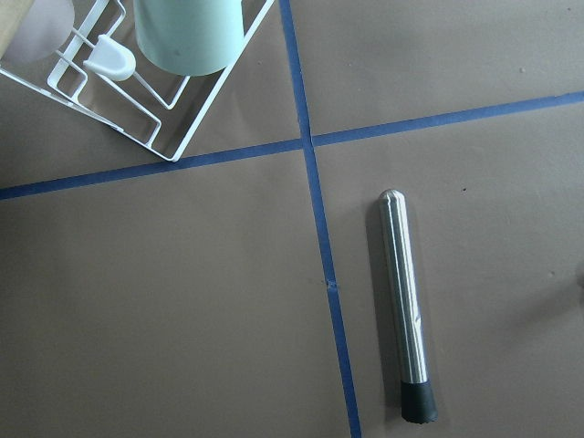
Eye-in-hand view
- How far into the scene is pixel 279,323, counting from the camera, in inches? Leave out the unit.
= 15.4
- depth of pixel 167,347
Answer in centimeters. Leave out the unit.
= 39.0
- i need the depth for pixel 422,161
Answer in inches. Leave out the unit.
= 15.3
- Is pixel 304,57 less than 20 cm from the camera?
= No.
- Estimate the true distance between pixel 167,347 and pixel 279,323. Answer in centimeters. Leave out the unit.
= 10.5
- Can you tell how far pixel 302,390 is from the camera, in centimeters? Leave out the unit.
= 39.3
